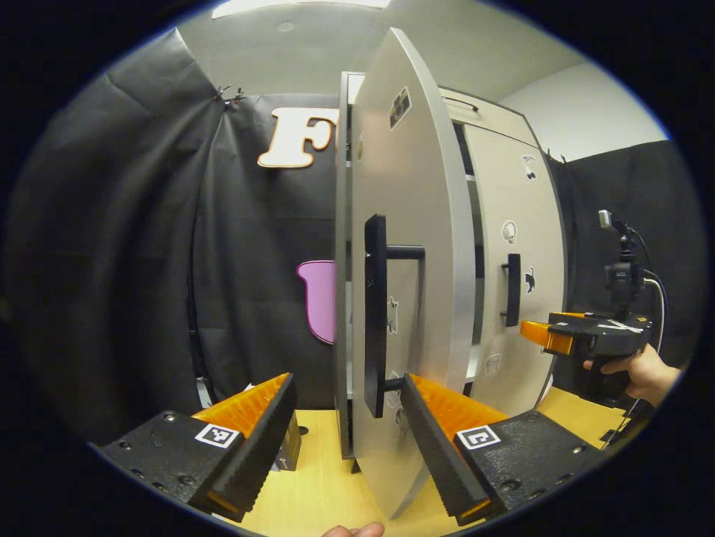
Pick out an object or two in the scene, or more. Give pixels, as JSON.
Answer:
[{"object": "light wooden table", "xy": [316, 492]}]

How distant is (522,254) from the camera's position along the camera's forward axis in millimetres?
400

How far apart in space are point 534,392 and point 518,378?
0.121m

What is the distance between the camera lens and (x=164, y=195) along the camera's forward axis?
1.344 ft

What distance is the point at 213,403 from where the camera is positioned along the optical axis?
545 millimetres

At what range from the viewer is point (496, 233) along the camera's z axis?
390 millimetres

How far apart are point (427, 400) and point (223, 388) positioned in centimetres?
73.0

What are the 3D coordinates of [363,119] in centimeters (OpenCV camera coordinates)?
(1.0, -25.7, 29.7)

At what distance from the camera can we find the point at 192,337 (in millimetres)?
523

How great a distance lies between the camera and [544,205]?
0.413 m

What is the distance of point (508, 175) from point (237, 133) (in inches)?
32.02

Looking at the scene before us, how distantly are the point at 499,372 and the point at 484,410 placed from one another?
41.1 centimetres

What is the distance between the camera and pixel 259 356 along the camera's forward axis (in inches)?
25.16

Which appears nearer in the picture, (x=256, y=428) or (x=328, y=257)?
(x=256, y=428)

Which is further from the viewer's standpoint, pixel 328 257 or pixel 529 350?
pixel 328 257

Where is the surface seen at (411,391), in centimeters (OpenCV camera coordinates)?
(3.1, 7.9, 11.6)

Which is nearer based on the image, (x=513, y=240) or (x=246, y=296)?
(x=513, y=240)

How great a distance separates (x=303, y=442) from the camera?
20.03 inches
